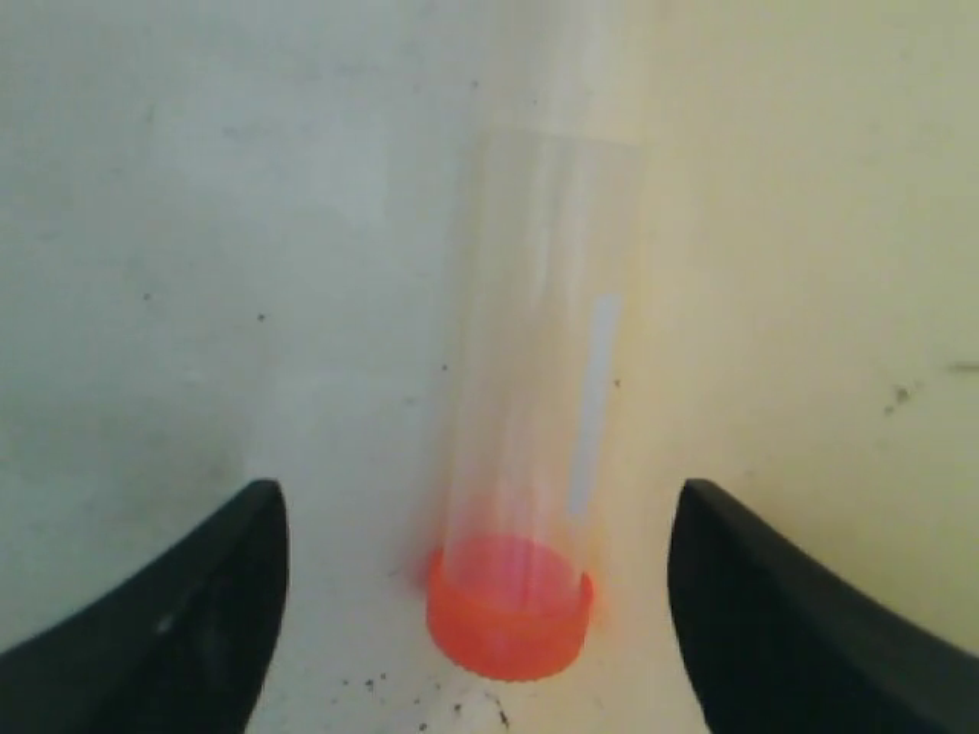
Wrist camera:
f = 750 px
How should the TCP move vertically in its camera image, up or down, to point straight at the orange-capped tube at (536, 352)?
Up.

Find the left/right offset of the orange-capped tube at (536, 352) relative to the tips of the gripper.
Right by 1.1 centimetres.

